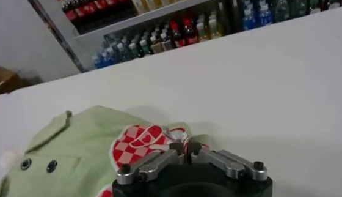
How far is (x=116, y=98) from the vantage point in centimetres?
36.5

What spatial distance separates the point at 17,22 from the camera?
197.7cm

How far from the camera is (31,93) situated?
1.797ft

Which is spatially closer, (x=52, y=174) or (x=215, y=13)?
(x=52, y=174)

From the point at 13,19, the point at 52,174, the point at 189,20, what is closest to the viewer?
the point at 52,174

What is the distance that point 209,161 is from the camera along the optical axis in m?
0.184

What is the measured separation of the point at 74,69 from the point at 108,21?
125.1 centimetres

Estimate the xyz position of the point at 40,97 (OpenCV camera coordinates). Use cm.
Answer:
(-31.4, -0.2, 50.1)

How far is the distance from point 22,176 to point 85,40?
3.808 feet

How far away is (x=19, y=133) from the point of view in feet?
1.306

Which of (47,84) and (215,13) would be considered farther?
(215,13)

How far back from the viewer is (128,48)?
1310 millimetres

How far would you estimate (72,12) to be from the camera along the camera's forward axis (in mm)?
1208

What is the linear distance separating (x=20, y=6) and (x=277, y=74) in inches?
91.21

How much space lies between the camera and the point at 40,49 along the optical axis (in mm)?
2147

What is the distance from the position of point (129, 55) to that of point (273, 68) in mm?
1149

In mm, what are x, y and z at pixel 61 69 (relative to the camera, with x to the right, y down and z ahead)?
(-1198, -319, 2284)
